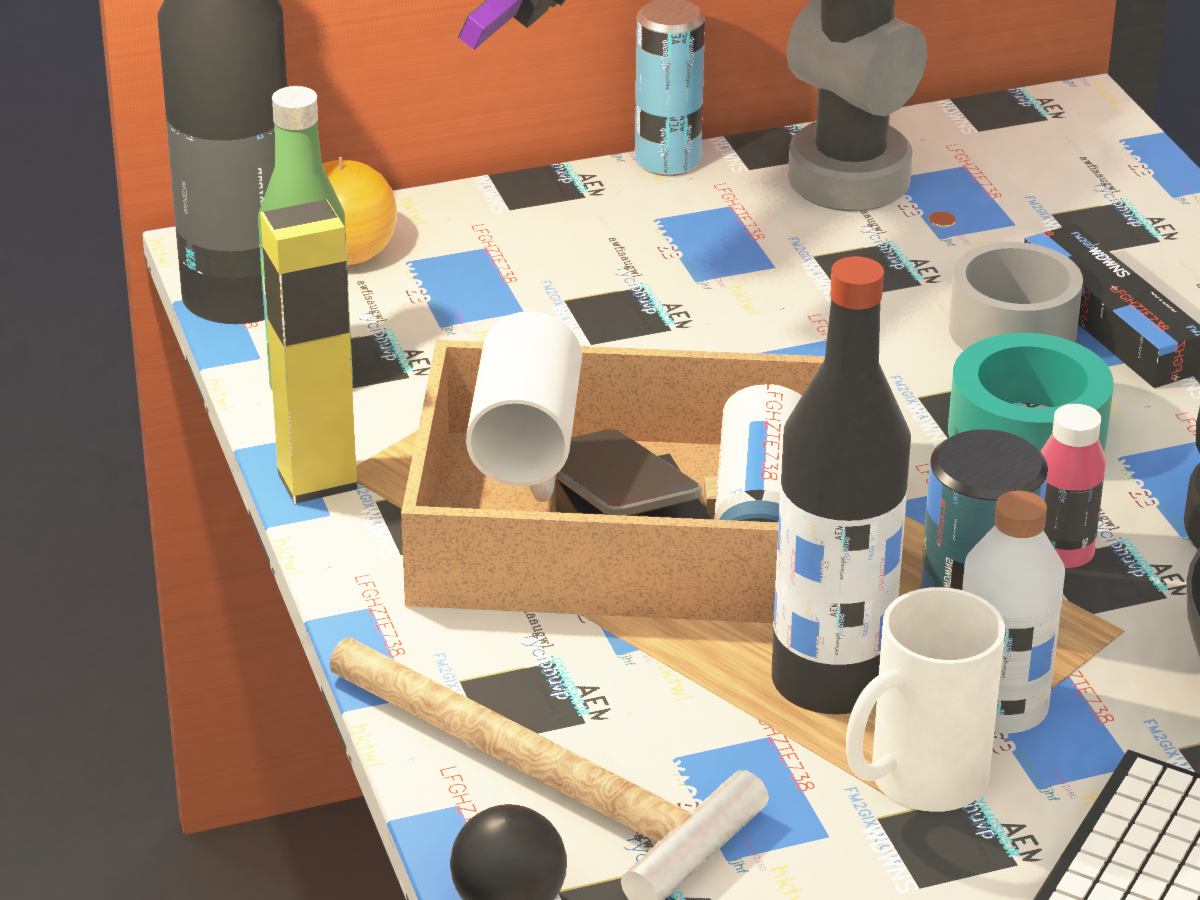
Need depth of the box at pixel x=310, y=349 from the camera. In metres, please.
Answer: ~2.02 m
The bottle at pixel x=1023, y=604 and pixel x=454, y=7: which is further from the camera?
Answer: pixel x=454, y=7
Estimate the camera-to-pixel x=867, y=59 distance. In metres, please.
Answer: ~2.32 m
